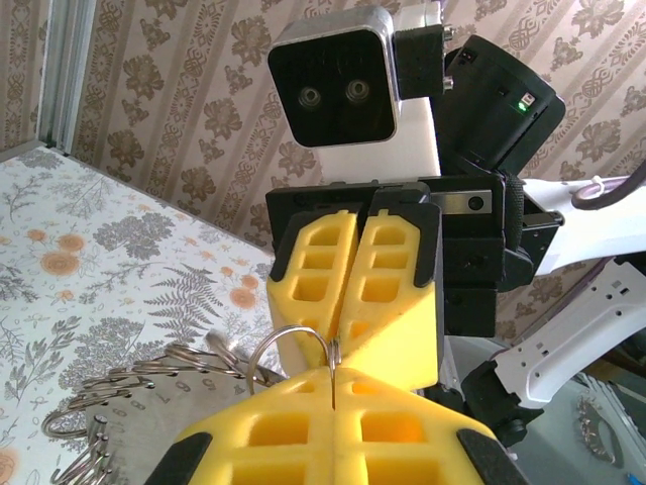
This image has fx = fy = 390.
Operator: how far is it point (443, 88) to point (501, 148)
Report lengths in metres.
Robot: Around 0.087 m
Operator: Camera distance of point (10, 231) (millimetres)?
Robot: Around 484 mm
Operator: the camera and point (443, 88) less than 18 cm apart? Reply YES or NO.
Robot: YES
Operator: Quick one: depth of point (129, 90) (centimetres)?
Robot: Around 65.5 cm
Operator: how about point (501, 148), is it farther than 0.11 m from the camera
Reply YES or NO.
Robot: YES
